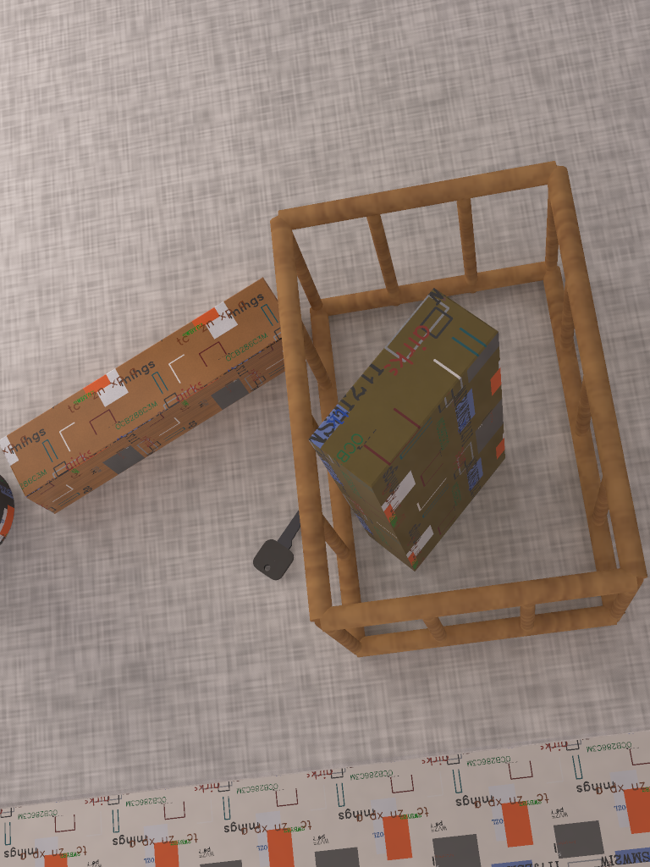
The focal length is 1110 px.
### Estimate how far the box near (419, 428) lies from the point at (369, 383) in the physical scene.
Around 30 mm, point to point.

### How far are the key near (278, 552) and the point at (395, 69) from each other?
approx 344 mm

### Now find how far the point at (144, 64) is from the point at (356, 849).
Straight line: 1069 mm.

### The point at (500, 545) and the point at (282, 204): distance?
Roughly 273 mm in a straight line.

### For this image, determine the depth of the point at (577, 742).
The camera is 1465 mm from the point at (577, 742).

